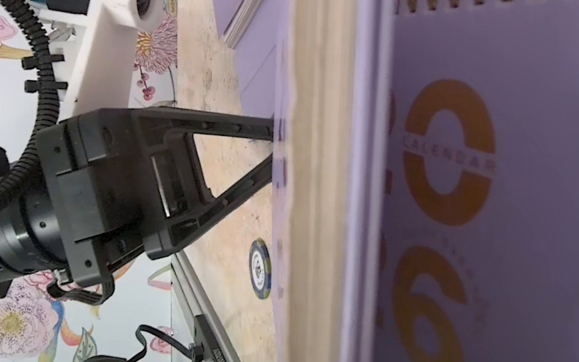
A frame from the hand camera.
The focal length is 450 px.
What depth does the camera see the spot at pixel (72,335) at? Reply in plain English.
The camera is 27.6 inches from the spot at pixel (72,335).
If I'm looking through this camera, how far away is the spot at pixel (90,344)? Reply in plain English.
That's 28.1 inches.
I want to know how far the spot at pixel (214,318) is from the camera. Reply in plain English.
Somewhere near 19.0 inches.
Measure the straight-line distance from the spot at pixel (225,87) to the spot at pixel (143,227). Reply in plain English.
Best guess: 8.6 inches.
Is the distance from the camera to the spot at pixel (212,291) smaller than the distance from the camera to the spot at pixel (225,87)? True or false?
false
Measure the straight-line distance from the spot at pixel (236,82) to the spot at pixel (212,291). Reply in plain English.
About 8.6 inches apart.
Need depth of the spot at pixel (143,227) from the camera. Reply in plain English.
It's about 8.2 inches away.
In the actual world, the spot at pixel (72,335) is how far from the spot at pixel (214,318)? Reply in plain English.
Close to 13.5 inches.
